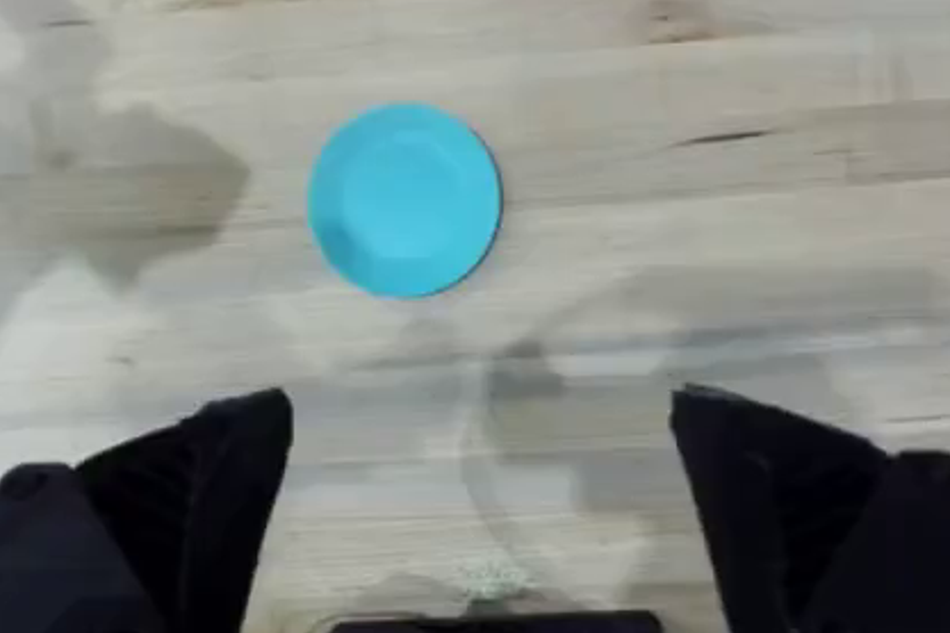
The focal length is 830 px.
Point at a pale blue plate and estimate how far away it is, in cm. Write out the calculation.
Position in the image: (404, 208)
Endpoints: (308, 201), (500, 201)
Size in pixels = 500 - 308 = 192 px
True size ≈ 11.5 cm
Distance = focal length * true size / size in pixels = 830 * 11.5 / 192 = 49.7 cm
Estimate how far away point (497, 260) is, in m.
0.498
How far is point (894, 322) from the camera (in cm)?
48.1
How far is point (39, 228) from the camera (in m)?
0.519
